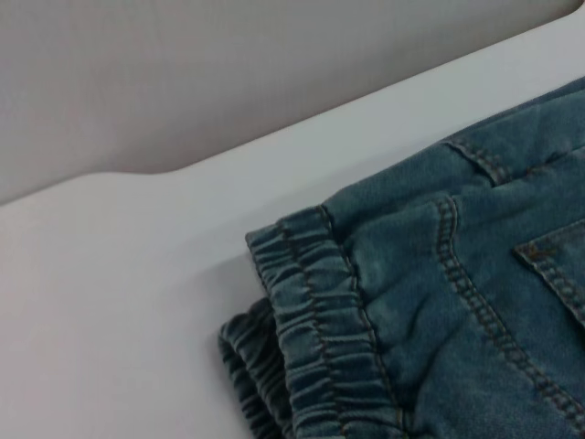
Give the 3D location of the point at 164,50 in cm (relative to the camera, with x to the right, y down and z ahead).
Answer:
(-6.4, -9.1, 29.6)

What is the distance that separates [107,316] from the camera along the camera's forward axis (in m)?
0.26

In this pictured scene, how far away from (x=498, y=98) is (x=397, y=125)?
6.4 cm

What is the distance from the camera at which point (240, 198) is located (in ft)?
0.99

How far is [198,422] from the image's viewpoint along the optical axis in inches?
9.12

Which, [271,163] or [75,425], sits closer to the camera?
[75,425]

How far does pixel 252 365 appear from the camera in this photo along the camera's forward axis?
0.784 ft

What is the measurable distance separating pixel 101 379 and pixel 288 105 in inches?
8.04

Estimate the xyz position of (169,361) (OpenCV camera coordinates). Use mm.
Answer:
(-52, 62, 248)

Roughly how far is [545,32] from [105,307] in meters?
0.32

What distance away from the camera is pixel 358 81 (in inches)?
14.92

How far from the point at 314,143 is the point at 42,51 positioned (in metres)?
0.15

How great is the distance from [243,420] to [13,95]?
0.626 ft

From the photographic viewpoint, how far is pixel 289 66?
0.34m

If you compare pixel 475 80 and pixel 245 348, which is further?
pixel 475 80

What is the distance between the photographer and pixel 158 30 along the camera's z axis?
0.939ft

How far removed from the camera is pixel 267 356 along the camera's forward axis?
240mm

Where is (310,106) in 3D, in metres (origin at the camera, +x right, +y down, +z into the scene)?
(0.016, -0.078, 0.373)

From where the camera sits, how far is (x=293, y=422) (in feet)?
0.72

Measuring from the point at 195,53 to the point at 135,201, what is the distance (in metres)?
0.09

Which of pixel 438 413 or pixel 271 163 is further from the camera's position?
pixel 271 163
